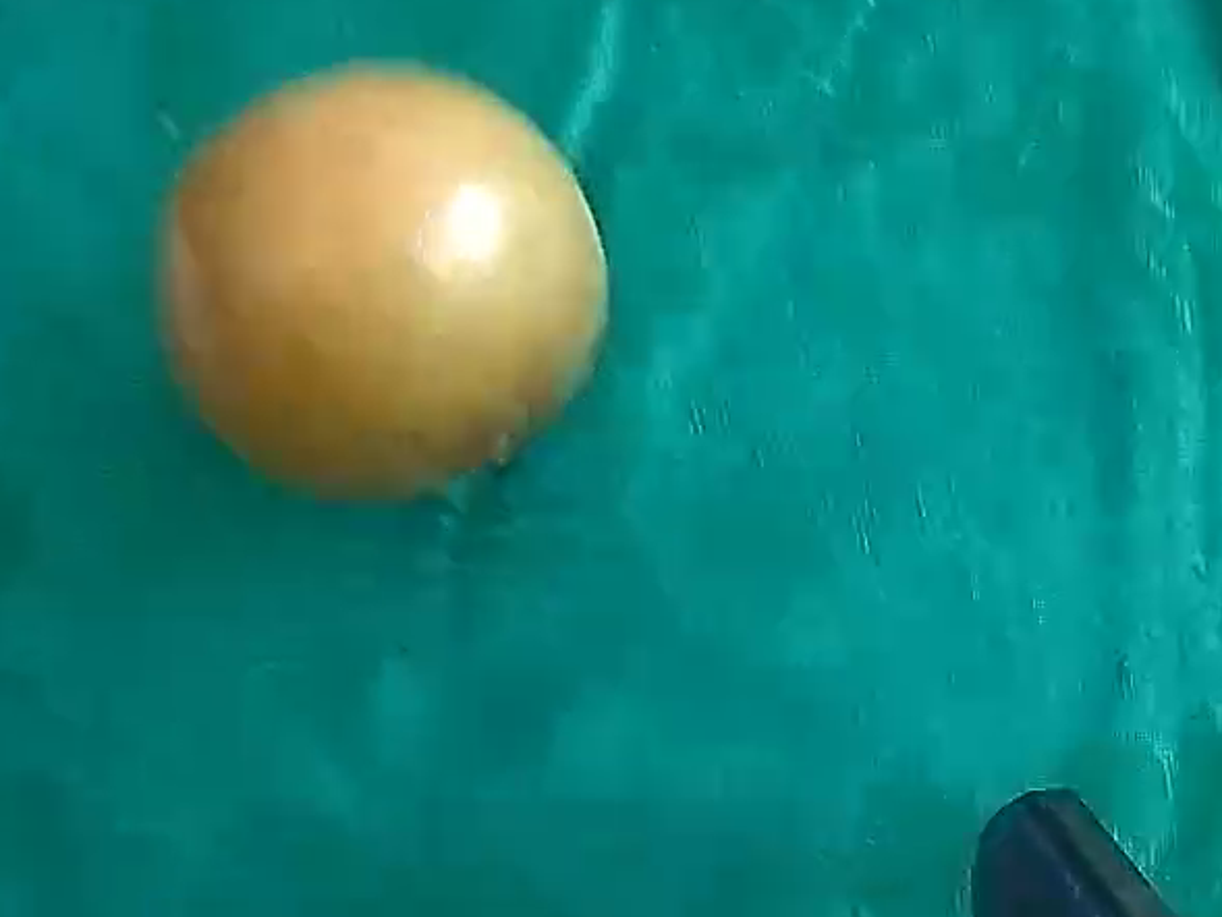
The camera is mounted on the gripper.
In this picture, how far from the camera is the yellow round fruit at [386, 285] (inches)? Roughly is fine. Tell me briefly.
I'd estimate 5 in.
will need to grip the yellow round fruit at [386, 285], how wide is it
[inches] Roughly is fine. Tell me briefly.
I'd say 2 in.
